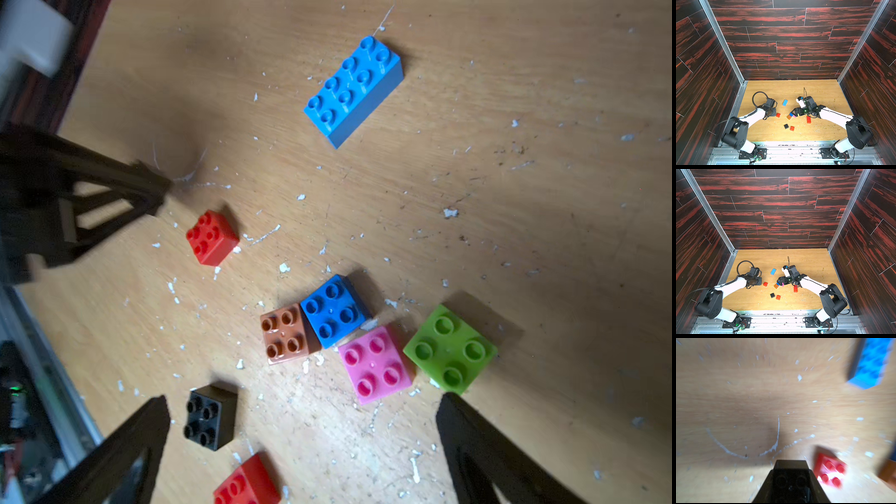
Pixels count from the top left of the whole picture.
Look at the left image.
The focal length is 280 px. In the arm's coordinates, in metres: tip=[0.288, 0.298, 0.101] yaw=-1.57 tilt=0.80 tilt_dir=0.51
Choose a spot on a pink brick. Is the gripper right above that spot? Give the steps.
Pink brick: at (375, 364)
Going straight down, the gripper lands at: (357, 371)
Error right in the picture ≈ 0.011 m
Error up in the picture ≈ 0.005 m
Picture right, in the arm's axes = (cos(yaw), sin(yaw)) = (cos(-1.57), sin(-1.57)) = (0.001, -1.000)
Picture up, in the arm's axes = (-sin(yaw), cos(yaw)) = (1.000, 0.001)
Move = error right × picture right + error up × picture up = 0.011 × (0.001, -1.000) + 0.005 × (1.000, 0.001) = (0.005, -0.011) m
New position = tip + move = (0.288, 0.298) + (0.005, -0.011) = (0.293, 0.287) m
Length of the move = √(0.005² + (-0.011)²) = 0.012 m
Lined up (within 0.02 m)? 0.012 < 0.02, so yes
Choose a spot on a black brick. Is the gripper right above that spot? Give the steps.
Black brick: at (211, 418)
Going straight down, the gripper lands at: (357, 371)
Error right in the picture ≈ -0.104 m
Error up in the picture ≈ -0.038 m
Picture right, in the arm's axes = (cos(yaw), sin(yaw)) = (cos(-1.57), sin(-1.57)) = (0.001, -1.000)
Picture up, in the arm's axes = (-sin(yaw), cos(yaw)) = (1.000, 0.001)
Move = error right × picture right + error up × picture up = -0.104 × (0.001, -1.000) + (-0.038) × (1.000, 0.001) = (-0.038, 0.104) m
New position = tip + move = (0.288, 0.298) + (-0.038, 0.104) = (0.250, 0.402) m
Length of the move = √((-0.038)² + 0.104²) = 0.111 m
Lined up (within 0.02 m)? 0.111 ≥ 0.02, so no
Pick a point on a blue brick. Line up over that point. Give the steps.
Blue brick: at (336, 309)
Going straight down, the gripper lands at: (357, 371)
Error right in the picture ≈ -0.012 m
Error up in the picture ≈ 0.033 m
Picture right, in the arm's axes = (cos(yaw), sin(yaw)) = (cos(-1.57), sin(-1.57)) = (0.001, -1.000)
Picture up, in the arm's axes = (-sin(yaw), cos(yaw)) = (1.000, 0.001)
Move = error right × picture right + error up × picture up = -0.012 × (0.001, -1.000) + 0.033 × (1.000, 0.001) = (0.033, 0.012) m
New position = tip + move = (0.288, 0.298) + (0.033, 0.012) = (0.321, 0.310) m
Length of the move = √(0.033² + 0.012²) = 0.035 m
Lined up before moving (within 0.02 m)? 0.035 ≥ 0.02, so no
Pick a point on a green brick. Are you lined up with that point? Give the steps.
Green brick: at (449, 348)
Going straight down, the gripper lands at: (357, 371)
Error right in the picture ≈ 0.049 m
Error up in the picture ≈ 0.015 m
Picture right, in the arm's axes = (cos(yaw), sin(yaw)) = (cos(-1.57), sin(-1.57)) = (0.001, -1.000)
Picture up, in the arm's axes = (-sin(yaw), cos(yaw)) = (1.000, 0.001)
Move = error right × picture right + error up × picture up = 0.049 × (0.001, -1.000) + 0.015 × (1.000, 0.001) = (0.015, -0.049) m
New position = tip + move = (0.288, 0.298) + (0.015, -0.049) = (0.303, 0.249) m
Length of the move = √(0.015² + (-0.049)²) = 0.051 m
Lined up (within 0.02 m)? 0.051 ≥ 0.02, so no
